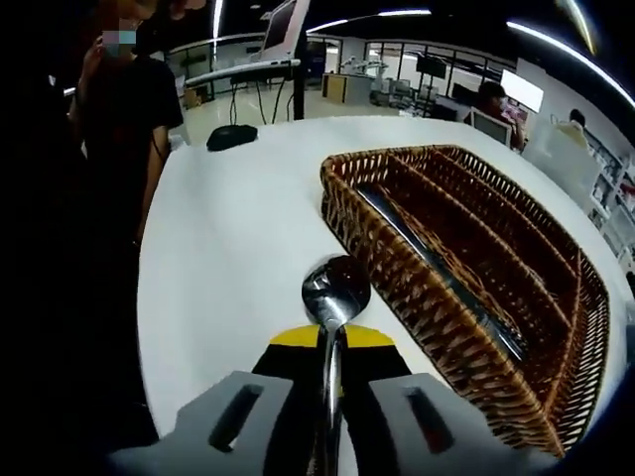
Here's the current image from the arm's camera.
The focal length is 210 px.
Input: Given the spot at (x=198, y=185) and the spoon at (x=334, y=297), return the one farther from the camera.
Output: Farther: the spot at (x=198, y=185)
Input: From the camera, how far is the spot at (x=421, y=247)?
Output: It's 15.5 centimeters away.
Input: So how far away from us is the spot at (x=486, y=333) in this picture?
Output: Its depth is about 7.0 centimeters.
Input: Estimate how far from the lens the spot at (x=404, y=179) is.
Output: 20.2 centimeters from the camera.
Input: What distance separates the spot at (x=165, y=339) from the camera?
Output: Roughly 10.1 centimeters.
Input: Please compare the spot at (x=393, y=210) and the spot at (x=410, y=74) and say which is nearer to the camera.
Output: Closer: the spot at (x=393, y=210)
